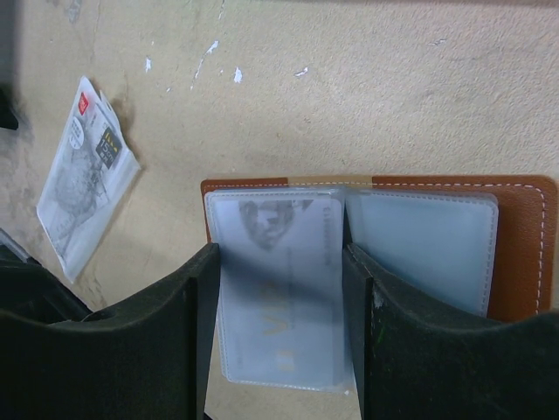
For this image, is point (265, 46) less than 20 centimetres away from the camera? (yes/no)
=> Yes
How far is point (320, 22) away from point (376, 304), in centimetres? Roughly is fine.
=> 11 centimetres
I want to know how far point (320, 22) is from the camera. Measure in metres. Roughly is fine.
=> 0.14 metres
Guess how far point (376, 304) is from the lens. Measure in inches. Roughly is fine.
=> 3 inches
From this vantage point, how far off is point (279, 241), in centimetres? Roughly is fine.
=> 14 centimetres
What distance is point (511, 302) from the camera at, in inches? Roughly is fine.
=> 5 inches
